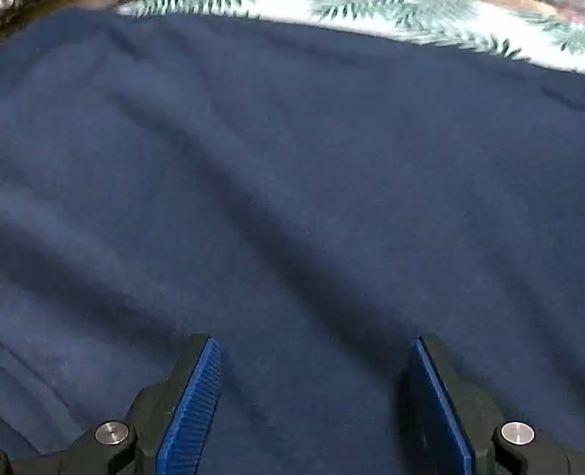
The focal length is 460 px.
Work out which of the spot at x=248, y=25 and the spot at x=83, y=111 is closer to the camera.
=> the spot at x=83, y=111
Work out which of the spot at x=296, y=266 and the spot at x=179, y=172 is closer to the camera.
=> the spot at x=296, y=266
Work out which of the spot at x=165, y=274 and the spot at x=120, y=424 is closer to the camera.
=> the spot at x=120, y=424
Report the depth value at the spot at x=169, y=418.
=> ~3.2 inches
